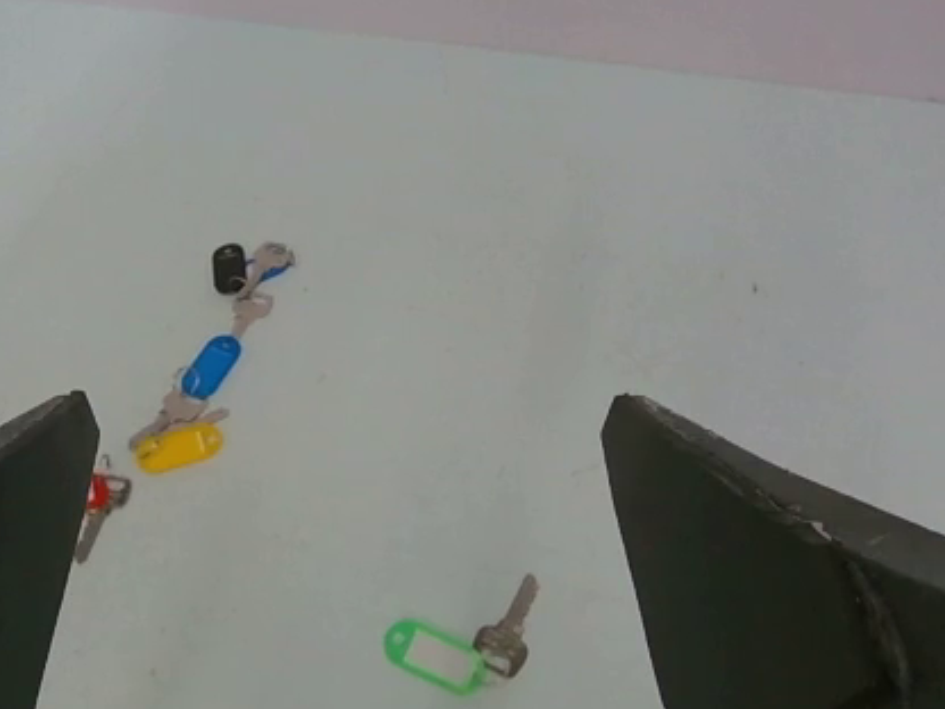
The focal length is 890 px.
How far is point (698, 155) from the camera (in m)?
0.634
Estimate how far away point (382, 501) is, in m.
0.469
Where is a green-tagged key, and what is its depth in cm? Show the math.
Location: (432, 655)
Edge pixels: (386, 633), (483, 678)
Size in pixels = √((483 − 386)² + (678 − 633)²) = 107 px
Physical size ≈ 4.9 cm
Depth = focal length × physical size / size in pixels = 890 × 4.9 / 107 = 40.8 cm
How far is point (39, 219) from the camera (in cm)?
63.6
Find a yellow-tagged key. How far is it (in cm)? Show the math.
Location: (196, 441)
Edge pixels: (137, 460), (222, 434)
Size in pixels = √((222 − 137)² + (460 − 434)²) = 89 px
Physical size ≈ 4.8 cm
Depth = focal length × physical size / size in pixels = 890 × 4.8 / 89 = 48.0 cm
